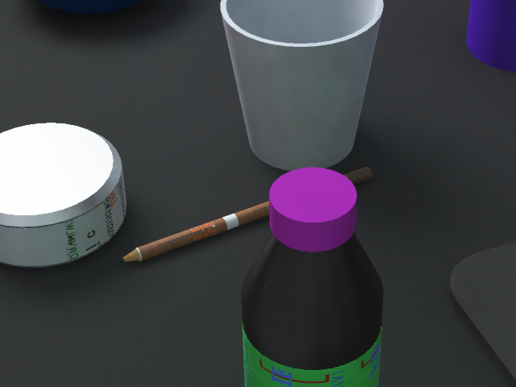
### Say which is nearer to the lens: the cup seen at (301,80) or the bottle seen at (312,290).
The bottle

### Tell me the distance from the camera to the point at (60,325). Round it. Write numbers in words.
Fifty-six centimetres

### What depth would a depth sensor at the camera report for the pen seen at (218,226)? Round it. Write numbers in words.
Sixty-one centimetres

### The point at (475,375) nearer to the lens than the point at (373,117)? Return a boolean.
True

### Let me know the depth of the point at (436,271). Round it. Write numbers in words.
Fifty-nine centimetres

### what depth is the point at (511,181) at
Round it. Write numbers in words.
Sixty-four centimetres

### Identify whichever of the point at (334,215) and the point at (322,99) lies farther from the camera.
The point at (322,99)

